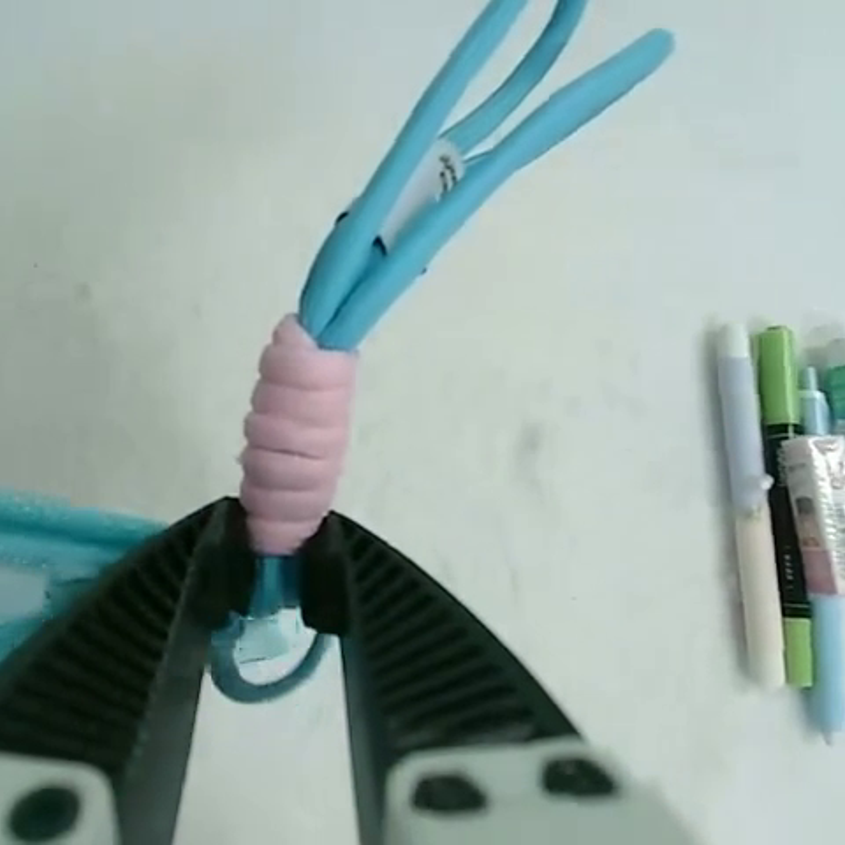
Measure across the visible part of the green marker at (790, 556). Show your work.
True span ~ 13.9 cm
Edge pixels: (774, 328), (800, 686)
Apparent span = sqrt((800 - 774)**2 + (686 - 328)**2) = 359 px
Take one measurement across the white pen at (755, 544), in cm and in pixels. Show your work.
True span ~ 14.2 cm
Edge pixels: (732, 324), (771, 686)
Apparent span = sqrt((771 - 732)**2 + (686 - 324)**2) = 364 px
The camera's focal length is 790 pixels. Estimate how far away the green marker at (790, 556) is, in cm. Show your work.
Distance = focal length * true span / apparent span = 790 * 13.9 / 359 = 30.6 cm
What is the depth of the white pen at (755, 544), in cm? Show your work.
Distance = focal length * true span / apparent span = 790 * 14.2 / 364 = 30.8 cm
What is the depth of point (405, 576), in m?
0.117
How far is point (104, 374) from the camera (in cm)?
32.9
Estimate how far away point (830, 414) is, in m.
0.320
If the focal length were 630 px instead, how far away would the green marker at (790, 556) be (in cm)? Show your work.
Distance = focal length * true span / apparent span = 630 * 13.9 / 359 = 24.4 cm
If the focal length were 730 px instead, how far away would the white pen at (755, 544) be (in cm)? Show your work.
Distance = focal length * true span / apparent span = 730 * 14.2 / 364 = 28.5 cm
